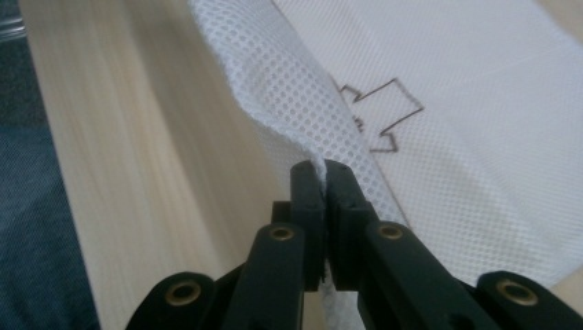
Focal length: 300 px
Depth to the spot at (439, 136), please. about 221 mm
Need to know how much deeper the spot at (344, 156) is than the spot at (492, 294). about 71 mm
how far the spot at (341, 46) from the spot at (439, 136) about 107 mm
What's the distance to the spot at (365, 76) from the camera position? about 238 mm
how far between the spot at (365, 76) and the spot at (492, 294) about 208 mm
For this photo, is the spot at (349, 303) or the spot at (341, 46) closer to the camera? the spot at (349, 303)
